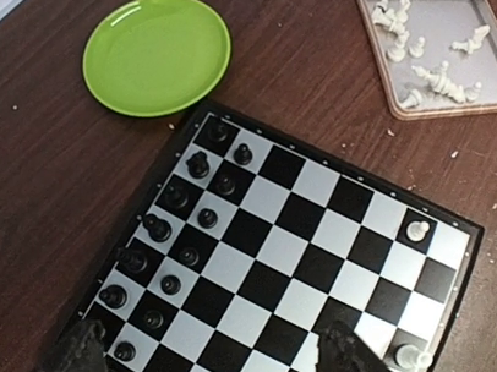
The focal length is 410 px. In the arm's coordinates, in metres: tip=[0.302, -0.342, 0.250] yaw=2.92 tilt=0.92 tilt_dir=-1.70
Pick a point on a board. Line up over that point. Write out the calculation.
Board: pixel (306, 246)
Spot straight below the gripper: (242, 335)
Offset right in the image ≈ 0.051 m
Offset up in the image ≈ 0.068 m
Image right, in the arm's axes = (cos(yaw), sin(yaw)) = (cos(2.92), sin(2.92)) = (-0.976, 0.220)
Image up, in the arm's axes = (-sin(yaw), cos(yaw)) = (-0.220, -0.976)
Move = offset right × image right + offset up × image up = 0.051 × (-0.976, 0.220) + 0.068 × (-0.220, -0.976) = (-0.065, -0.055) m
Goal = tip + move = (0.302, -0.342) + (-0.065, -0.055) = (0.237, -0.397) m
Length of the move = √((-0.065)² + (-0.055)²) = 0.085 m
Lined up already (within 0.02 m)? 0.085 ≥ 0.02, so no
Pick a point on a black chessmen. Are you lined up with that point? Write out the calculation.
Black chessmen: pixel (159, 228)
Spot straight below the gripper: (242, 335)
Offset right in the image ≈ -0.064 m
Offset up in the image ≈ 0.083 m
Image right, in the arm's axes = (cos(yaw), sin(yaw)) = (cos(2.92), sin(2.92)) = (-0.976, 0.220)
Image up, in the arm's axes = (-sin(yaw), cos(yaw)) = (-0.220, -0.976)
Move = offset right × image right + offset up × image up = -0.064 × (-0.976, 0.220) + 0.083 × (-0.220, -0.976) = (0.044, -0.095) m
Goal = tip + move = (0.302, -0.342) + (0.044, -0.095) = (0.346, -0.437) m
Length of the move = √(0.044² + (-0.095)²) = 0.105 m
Lined up (within 0.02 m)? 0.105 ≥ 0.02, so no
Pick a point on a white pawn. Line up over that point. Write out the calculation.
White pawn: pixel (418, 49)
Spot straight below the gripper: (242, 335)
Offset right in the image ≈ 0.192 m
Offset up in the image ≈ 0.262 m
Image right, in the arm's axes = (cos(yaw), sin(yaw)) = (cos(2.92), sin(2.92)) = (-0.976, 0.220)
Image up, in the arm's axes = (-sin(yaw), cos(yaw)) = (-0.220, -0.976)
Move = offset right × image right + offset up × image up = 0.192 × (-0.976, 0.220) + 0.262 × (-0.220, -0.976) = (-0.245, -0.213) m
Goal = tip + move = (0.302, -0.342) + (-0.245, -0.213) = (0.057, -0.555) m
Length of the move = √((-0.245)² + (-0.213)²) = 0.325 m
Lined up already (within 0.02 m)? 0.325 ≥ 0.02, so no
